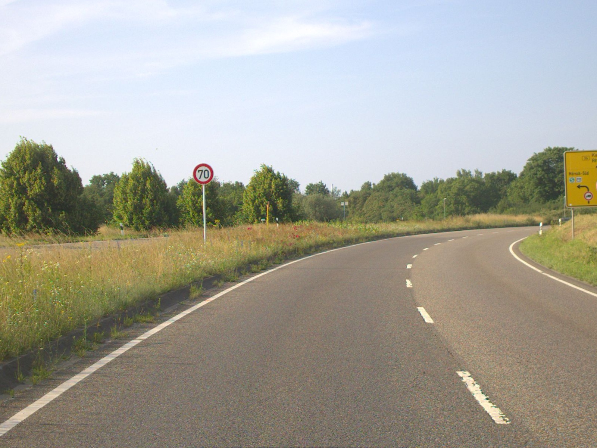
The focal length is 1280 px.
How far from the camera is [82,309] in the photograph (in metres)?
16.1

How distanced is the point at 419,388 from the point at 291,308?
30.7 feet

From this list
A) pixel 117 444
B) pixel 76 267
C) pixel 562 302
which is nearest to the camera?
pixel 117 444

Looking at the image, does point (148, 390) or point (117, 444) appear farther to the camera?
point (148, 390)

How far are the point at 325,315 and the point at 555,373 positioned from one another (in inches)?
282

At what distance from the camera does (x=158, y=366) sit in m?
12.9

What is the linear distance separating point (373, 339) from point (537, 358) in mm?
2559

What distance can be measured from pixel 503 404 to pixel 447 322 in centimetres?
806

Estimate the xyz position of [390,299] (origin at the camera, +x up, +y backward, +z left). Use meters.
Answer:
(-1.36, -23.32, -1.67)

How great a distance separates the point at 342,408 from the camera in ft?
33.9

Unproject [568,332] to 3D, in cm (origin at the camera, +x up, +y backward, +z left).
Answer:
(-145, -1723, -362)

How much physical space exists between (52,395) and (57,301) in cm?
531

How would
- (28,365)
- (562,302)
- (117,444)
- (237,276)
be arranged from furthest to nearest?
(237,276) > (562,302) > (28,365) > (117,444)

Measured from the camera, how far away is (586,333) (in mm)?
17207

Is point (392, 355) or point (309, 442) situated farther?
point (392, 355)

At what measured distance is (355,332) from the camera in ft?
55.3

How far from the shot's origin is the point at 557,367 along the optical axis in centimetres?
1347

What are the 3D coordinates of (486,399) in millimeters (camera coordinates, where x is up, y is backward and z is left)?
(-1488, -10958, -1608)

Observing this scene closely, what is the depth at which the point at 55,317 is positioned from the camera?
14007 millimetres

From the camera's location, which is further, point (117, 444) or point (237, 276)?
point (237, 276)

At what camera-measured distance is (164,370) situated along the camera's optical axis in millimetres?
12630

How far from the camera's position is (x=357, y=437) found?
29.4 ft

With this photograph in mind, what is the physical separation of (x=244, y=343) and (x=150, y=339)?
1.16 metres
